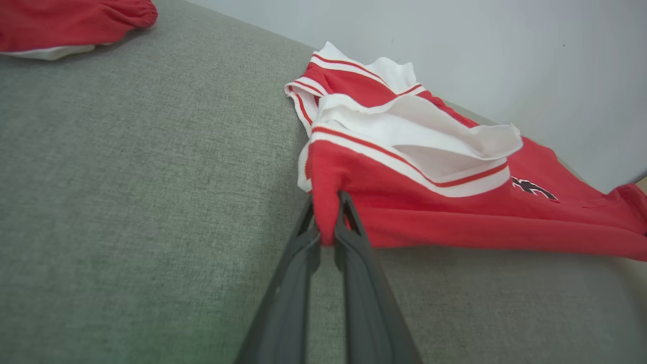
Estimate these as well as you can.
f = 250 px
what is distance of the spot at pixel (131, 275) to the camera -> About 3.7 inches.
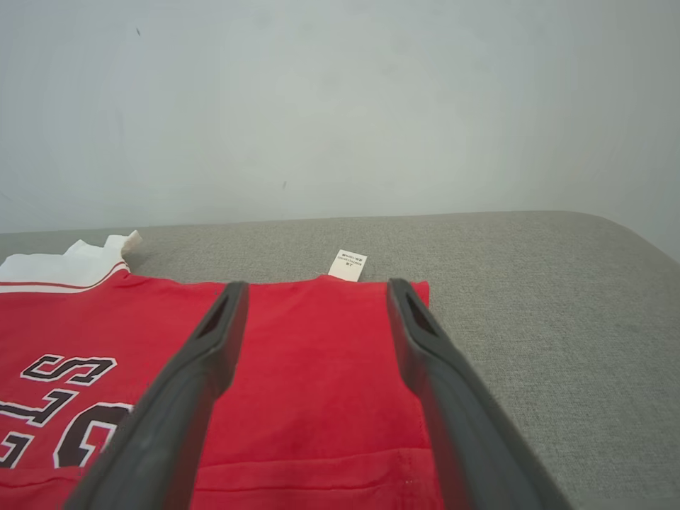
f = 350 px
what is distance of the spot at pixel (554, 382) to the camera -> About 8.3 inches.
